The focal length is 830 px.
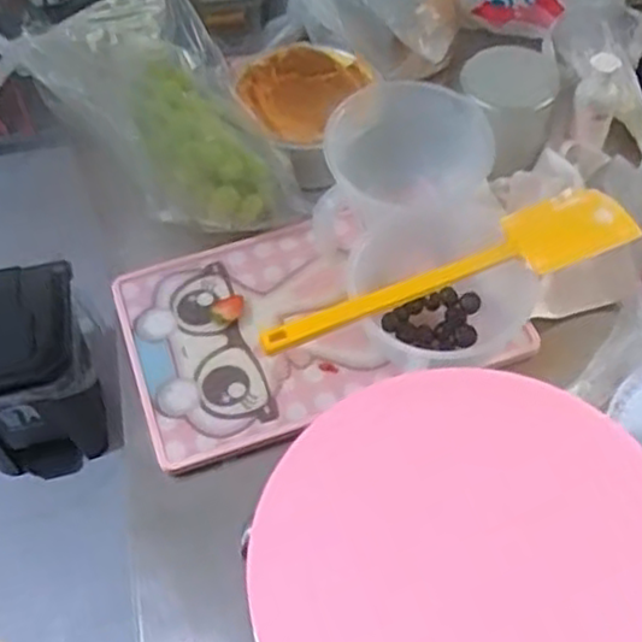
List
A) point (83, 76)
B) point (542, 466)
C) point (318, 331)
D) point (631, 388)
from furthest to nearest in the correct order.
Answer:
1. point (83, 76)
2. point (631, 388)
3. point (318, 331)
4. point (542, 466)

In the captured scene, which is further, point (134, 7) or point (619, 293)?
point (134, 7)

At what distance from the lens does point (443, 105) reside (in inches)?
31.99

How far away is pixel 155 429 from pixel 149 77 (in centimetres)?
35.1

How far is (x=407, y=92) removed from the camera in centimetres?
83.1

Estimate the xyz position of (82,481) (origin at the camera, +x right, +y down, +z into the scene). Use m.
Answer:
(-0.432, 0.290, 1.510)

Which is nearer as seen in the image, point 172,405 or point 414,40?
point 172,405

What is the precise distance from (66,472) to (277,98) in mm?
893

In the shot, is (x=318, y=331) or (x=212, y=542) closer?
(x=318, y=331)

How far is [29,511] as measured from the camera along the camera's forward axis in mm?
1535

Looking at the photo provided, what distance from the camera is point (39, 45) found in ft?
2.728

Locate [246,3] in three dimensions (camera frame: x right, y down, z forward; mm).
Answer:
(-170, -723, 1932)

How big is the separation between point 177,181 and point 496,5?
1.428 ft

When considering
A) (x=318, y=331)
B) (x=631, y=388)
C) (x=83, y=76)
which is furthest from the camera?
(x=83, y=76)

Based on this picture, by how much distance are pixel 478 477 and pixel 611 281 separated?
0.286 metres

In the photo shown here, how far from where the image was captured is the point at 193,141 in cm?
83.1

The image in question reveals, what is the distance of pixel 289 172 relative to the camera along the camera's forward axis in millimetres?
839

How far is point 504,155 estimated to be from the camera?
865 millimetres

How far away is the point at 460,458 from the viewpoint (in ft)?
1.977

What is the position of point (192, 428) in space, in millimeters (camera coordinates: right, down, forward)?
(-112, 93, 724)

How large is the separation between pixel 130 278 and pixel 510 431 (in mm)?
403

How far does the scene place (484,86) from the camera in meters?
0.931

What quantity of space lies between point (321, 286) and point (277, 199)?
0.131 metres
